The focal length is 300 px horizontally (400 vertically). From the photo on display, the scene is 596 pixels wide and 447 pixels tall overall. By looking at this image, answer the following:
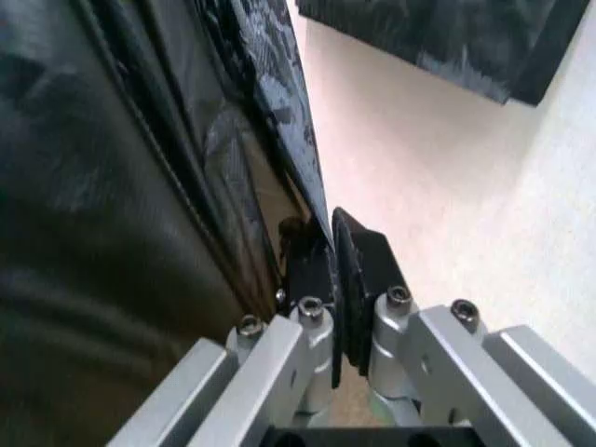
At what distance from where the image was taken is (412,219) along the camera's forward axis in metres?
0.405

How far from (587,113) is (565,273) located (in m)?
0.120

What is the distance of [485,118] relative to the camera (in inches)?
12.49

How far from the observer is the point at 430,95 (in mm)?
348

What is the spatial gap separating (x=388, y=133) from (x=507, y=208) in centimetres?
15.0

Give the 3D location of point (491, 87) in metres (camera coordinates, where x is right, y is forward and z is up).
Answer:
(0.167, 0.255, 0.087)

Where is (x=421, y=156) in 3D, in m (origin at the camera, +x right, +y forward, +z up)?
(0.157, 0.374, 0.063)

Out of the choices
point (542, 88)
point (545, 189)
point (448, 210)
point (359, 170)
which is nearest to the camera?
point (542, 88)

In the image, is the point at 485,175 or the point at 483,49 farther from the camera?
the point at 485,175

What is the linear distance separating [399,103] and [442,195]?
3.95 inches

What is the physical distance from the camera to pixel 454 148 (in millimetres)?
345

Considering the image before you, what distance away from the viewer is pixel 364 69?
1.295ft

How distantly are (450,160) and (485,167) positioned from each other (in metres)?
0.037

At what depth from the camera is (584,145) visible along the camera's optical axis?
0.883ft

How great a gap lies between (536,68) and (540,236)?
136 mm

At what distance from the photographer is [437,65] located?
26.0 cm

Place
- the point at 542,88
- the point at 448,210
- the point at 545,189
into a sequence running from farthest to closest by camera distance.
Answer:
the point at 448,210
the point at 545,189
the point at 542,88

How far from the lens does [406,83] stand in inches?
14.31

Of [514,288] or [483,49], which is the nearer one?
[483,49]

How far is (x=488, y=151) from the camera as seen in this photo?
32.3cm

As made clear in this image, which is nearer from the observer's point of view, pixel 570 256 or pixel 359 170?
pixel 570 256

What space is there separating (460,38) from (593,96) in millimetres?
123

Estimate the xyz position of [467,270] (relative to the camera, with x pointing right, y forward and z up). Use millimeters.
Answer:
(214, 371, -43)
